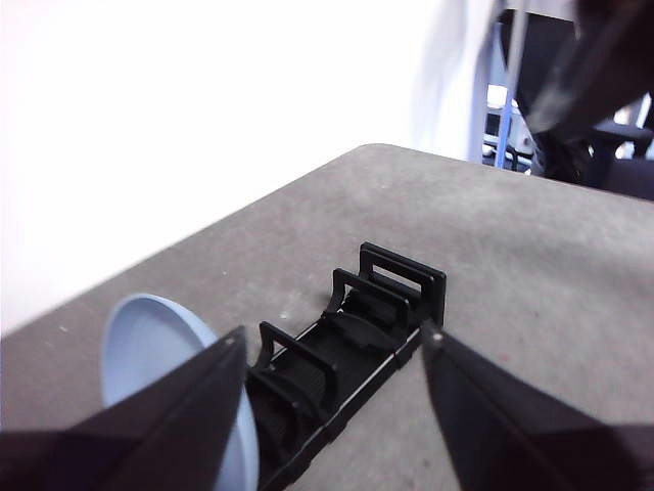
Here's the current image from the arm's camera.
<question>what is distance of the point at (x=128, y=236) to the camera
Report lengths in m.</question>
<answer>0.680 metres</answer>
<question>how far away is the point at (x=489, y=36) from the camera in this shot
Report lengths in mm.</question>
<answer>1339 millimetres</answer>
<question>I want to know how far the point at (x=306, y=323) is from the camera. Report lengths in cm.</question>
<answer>57.1 centimetres</answer>
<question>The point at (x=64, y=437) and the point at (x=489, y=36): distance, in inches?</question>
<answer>59.3 inches</answer>
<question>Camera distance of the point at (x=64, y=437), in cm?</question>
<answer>5.5 centimetres</answer>
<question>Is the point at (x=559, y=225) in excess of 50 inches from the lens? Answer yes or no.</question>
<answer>No</answer>
